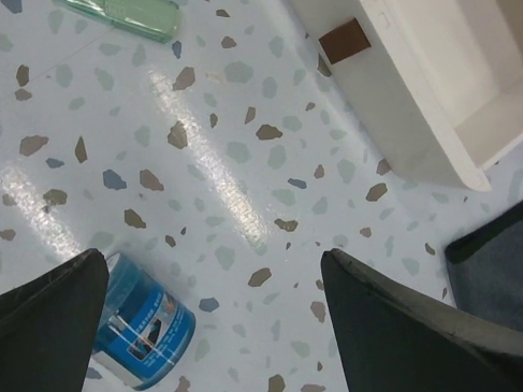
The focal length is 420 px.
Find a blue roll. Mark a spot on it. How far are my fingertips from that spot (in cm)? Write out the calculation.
Where the fingertips would meet: at (212, 256), depth ≈ 14.9 cm
Blue roll: at (142, 322), depth ≈ 26.1 cm
Ahead = object depth - fingertip depth = 26.1 - 14.9 = 11.2 cm
Right of the fingertips ≈ -4.5 cm
Down from the fingertips ≈ 5.5 cm
Distance = √(ahead² + right² + down²) = √(11.2² + (-4.5)² + 5.5²) = 13.3 cm
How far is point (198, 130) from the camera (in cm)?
31.1
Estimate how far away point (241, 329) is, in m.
0.34
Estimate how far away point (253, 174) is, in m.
0.33
